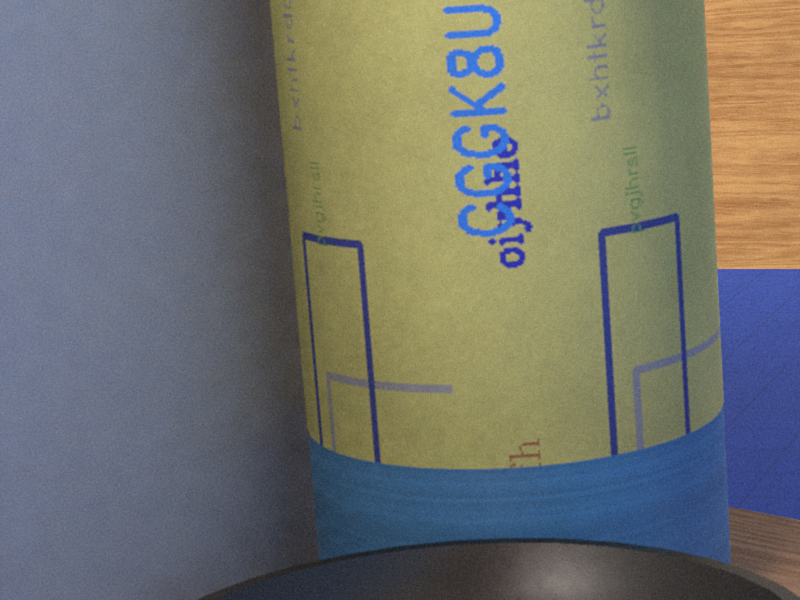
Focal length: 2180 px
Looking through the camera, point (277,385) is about 46.9 cm away.
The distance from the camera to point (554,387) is 41.7 cm.
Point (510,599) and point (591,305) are 5.8 cm apart.
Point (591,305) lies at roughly 41.6 cm from the camera.
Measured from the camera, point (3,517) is 36.2 cm away.
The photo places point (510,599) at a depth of 41.2 cm.
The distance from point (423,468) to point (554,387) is 3.1 cm.
